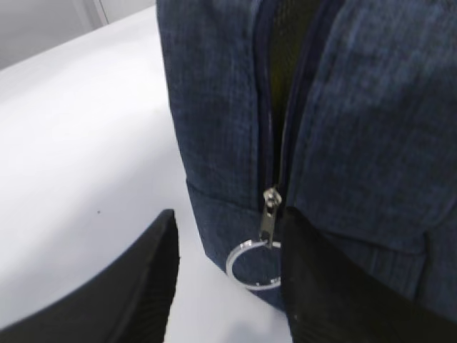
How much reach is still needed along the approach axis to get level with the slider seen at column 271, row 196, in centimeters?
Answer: 2cm.
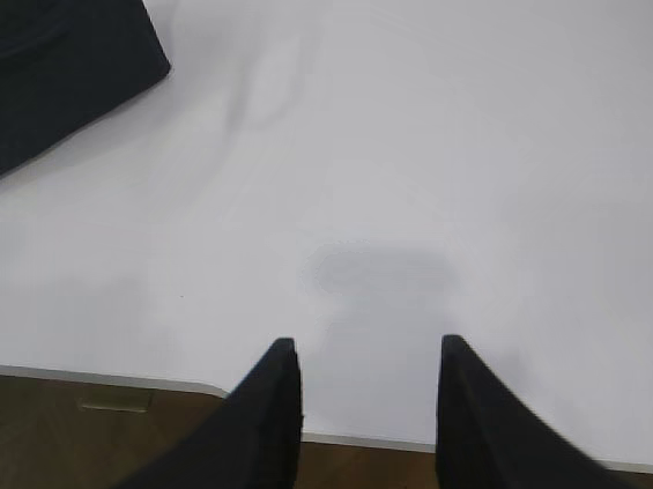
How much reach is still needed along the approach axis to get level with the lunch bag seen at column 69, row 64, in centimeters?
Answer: 35cm.
